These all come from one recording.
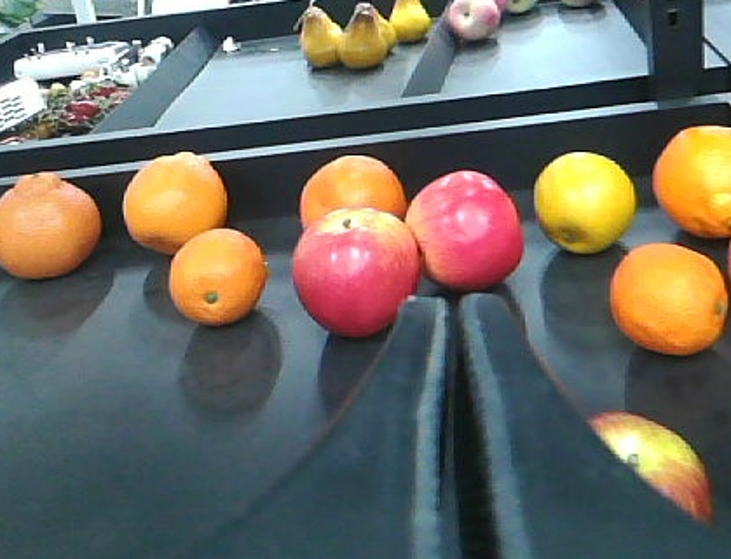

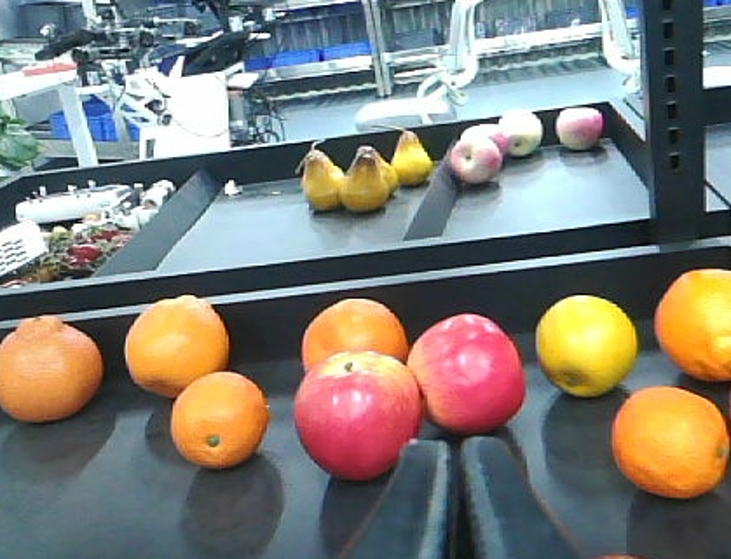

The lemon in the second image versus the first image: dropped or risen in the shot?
Dropped.
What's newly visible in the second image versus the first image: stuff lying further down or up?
Up.
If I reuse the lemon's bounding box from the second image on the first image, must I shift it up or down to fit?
Up.
